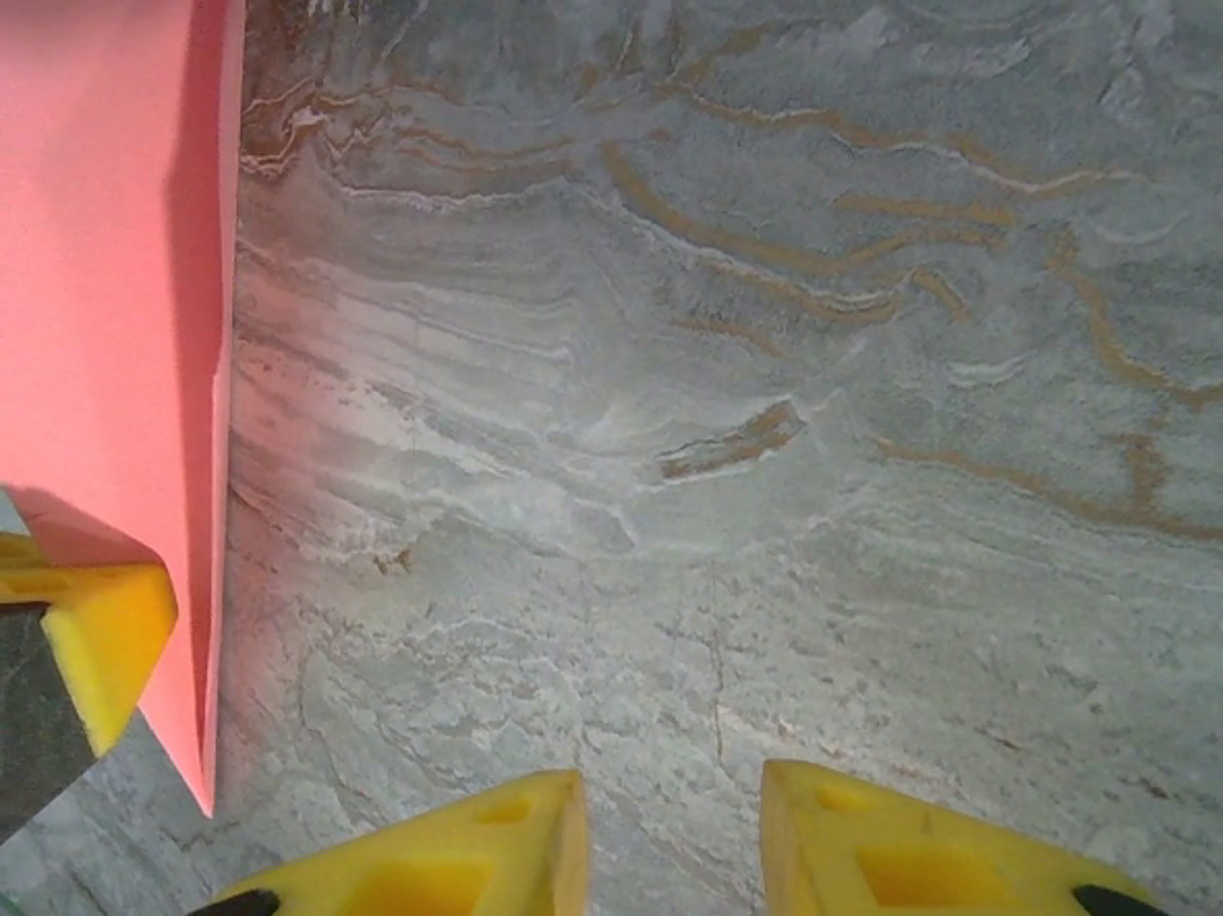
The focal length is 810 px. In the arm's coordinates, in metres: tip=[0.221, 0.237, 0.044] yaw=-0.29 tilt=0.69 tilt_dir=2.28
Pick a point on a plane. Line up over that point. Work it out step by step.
Plane: pixel (104, 311)
Where the gripper would land: (792, 723)
Gap right in the image ≈ -0.155 m
Gap up in the image ≈ 0.071 m
Image right, in the arm's axes = (cos(yaw), sin(yaw)) = (cos(-0.29), sin(-0.29)) = (0.958, -0.286)
Image up, in the arm's axes = (-sin(yaw), cos(yaw)) = (0.286, 0.958)
Move = gap right · image right + gap up · image up = -0.155 · (0.958, -0.286) + 0.071 · (0.286, 0.958) = (-0.128, 0.112) m
Goal = tip + move = (0.221, 0.237) + (-0.128, 0.112) = (0.093, 0.349) m
Distance to move = √((-0.128)² + 0.112²) = 0.170 m
Lined up before the move (within 0.02 m)? 0.170 ≥ 0.02, so no
